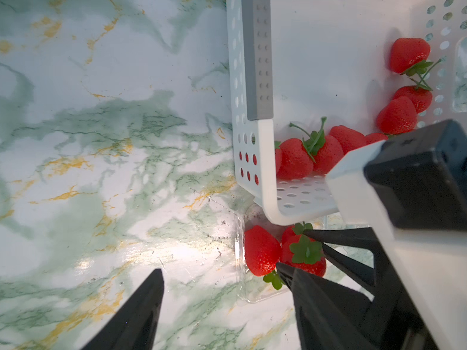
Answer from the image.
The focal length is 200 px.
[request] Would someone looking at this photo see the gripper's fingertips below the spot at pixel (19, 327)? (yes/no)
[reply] No
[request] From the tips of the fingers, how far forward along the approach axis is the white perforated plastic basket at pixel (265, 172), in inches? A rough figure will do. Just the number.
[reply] 2
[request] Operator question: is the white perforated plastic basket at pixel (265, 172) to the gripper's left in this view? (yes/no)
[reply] No
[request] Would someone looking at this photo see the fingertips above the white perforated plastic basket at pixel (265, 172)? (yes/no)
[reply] No
